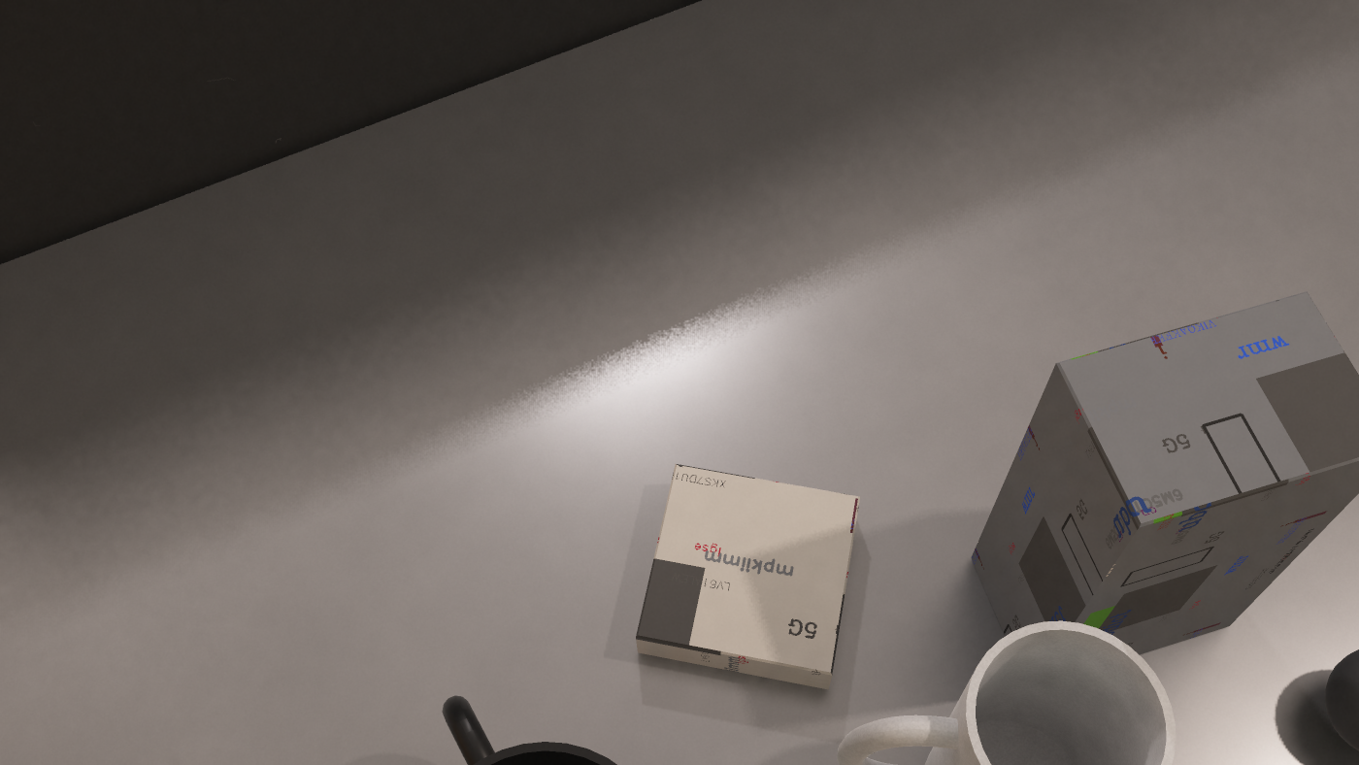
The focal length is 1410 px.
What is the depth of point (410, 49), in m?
0.69
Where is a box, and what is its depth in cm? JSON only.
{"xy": [749, 576], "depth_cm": 57.2}
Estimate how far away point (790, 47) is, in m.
0.73
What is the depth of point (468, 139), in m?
0.71
